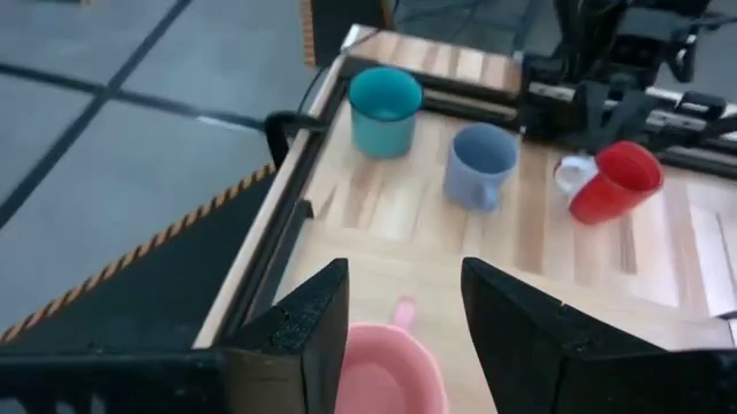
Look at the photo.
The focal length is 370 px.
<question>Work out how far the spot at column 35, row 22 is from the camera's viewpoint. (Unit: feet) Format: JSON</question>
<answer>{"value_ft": 6.9}</answer>
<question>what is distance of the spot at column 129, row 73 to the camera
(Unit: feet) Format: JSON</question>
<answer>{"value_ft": 6.3}</answer>
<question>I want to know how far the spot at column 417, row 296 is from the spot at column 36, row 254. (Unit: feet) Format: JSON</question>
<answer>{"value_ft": 5.4}</answer>
